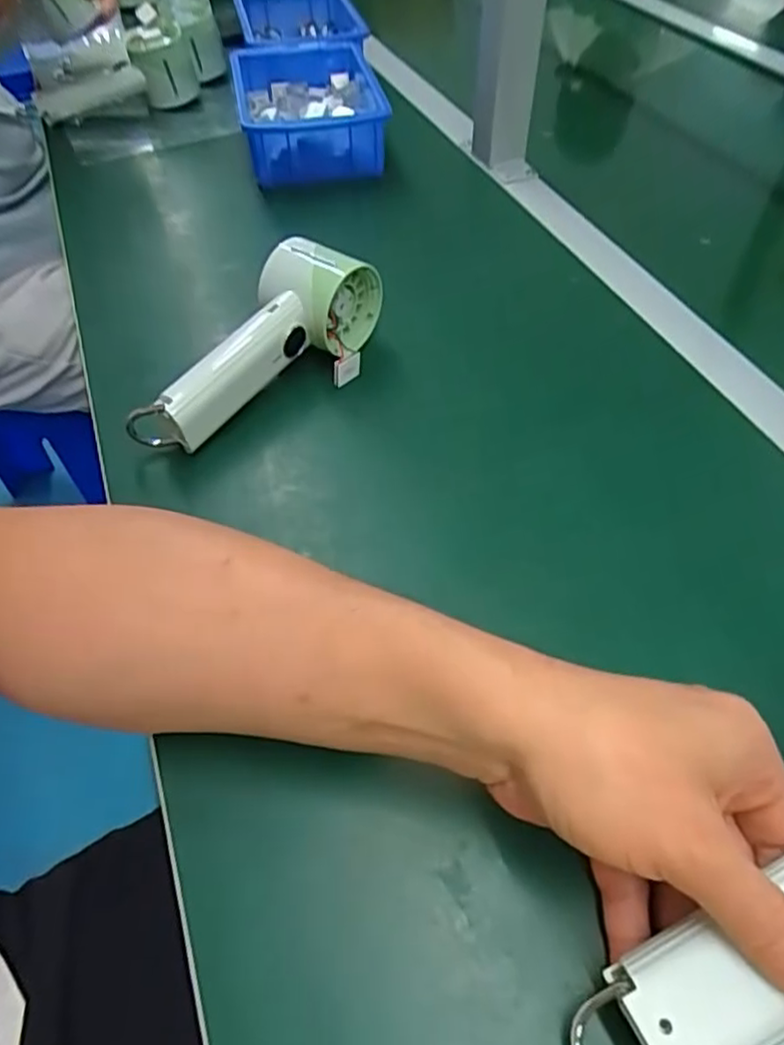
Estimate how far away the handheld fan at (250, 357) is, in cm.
43.1
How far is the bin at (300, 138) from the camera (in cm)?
68.5
